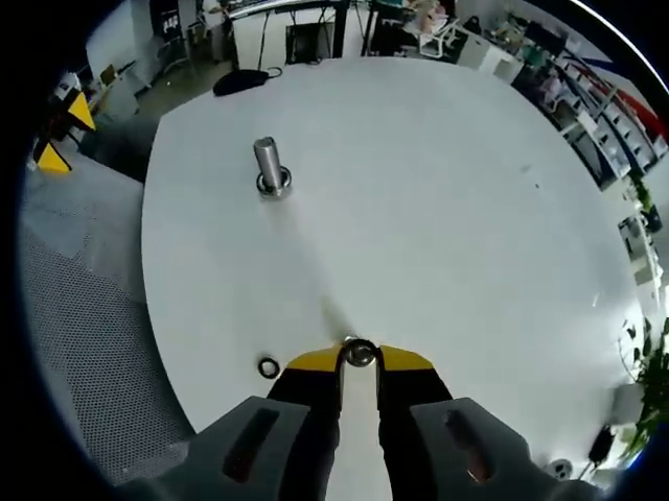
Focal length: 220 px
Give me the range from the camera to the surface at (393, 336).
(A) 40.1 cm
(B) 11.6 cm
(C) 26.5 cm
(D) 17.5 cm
(D)
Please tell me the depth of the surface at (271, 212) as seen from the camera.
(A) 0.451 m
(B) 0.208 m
(B)
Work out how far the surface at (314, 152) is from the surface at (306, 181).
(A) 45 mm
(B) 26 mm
(A)
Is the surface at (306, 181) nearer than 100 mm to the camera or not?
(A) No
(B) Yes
(A)
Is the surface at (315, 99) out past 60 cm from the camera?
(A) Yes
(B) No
(B)
